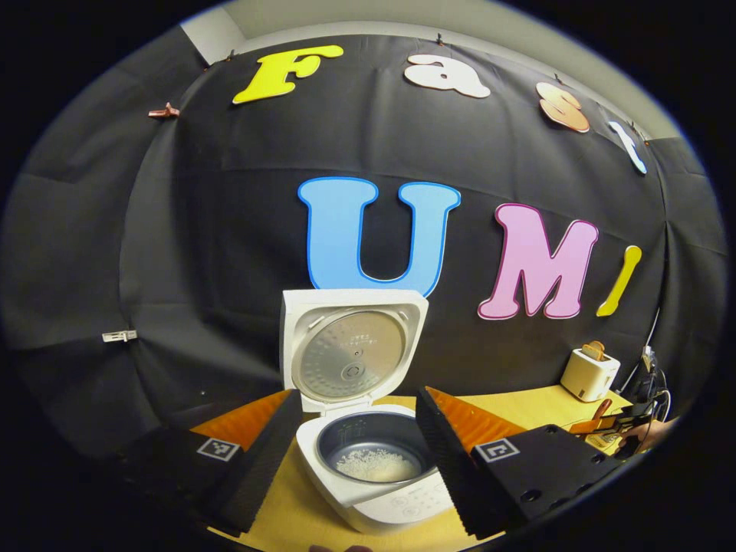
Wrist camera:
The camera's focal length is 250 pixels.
Give the depth of the surface at (244, 431) relative to the camera.
A) 79 millimeters
B) 24 millimeters
C) 44 millimeters
D) 13 millimeters
A)
Which is closer: the wooden table near (530, 402), the white rice cooker near (368, 460)?
A) the white rice cooker
B) the wooden table
A)
What's the range from the camera to the surface at (285, 297)?
A) 1085 millimeters
B) 300 millimeters
C) 571 millimeters
D) 158 millimeters
B)
How far is the white rice cooker near (368, 460) from the surface at (387, 376)?
A) 382 millimeters
B) 205 millimeters
B)
please estimate depth for the surface at (402, 371)
A) 208 millimeters
B) 444 millimeters
B)
In this picture, how far from the camera is the surface at (429, 178)?
A) 685 millimeters
B) 219 millimeters
C) 468 millimeters
D) 320 millimeters
C)
How much is the distance from the surface at (244, 431) to the wooden table near (530, 402)?
A) 523 millimeters
B) 310 millimeters
C) 183 millimeters
D) 885 millimeters
D)
